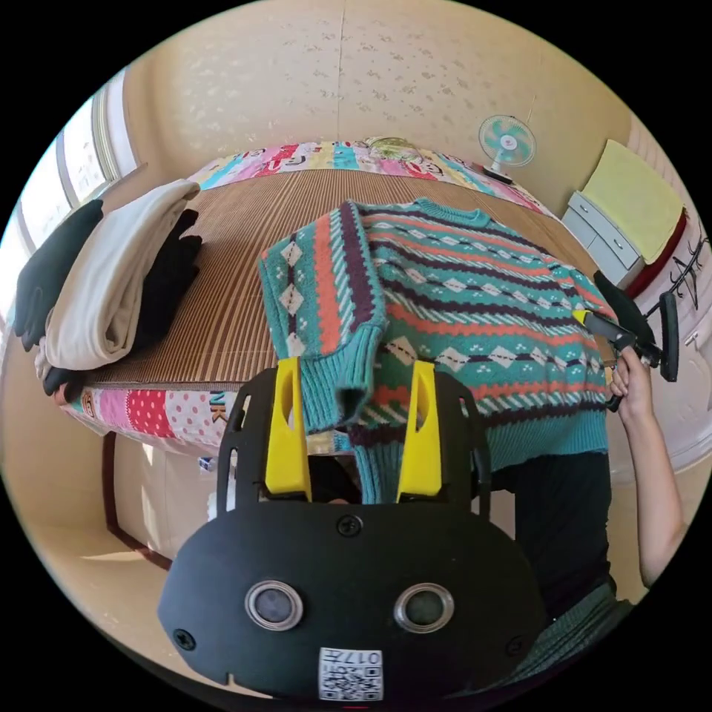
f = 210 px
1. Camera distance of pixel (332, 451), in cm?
Around 26.1 cm
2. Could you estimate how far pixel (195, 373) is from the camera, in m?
Around 0.259 m
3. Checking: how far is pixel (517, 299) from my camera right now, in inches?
Around 13.9 in
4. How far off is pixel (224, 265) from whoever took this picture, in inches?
Around 14.5 in
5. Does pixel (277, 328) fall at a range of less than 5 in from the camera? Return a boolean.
False
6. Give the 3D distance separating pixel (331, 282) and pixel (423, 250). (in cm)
Around 23.0 cm
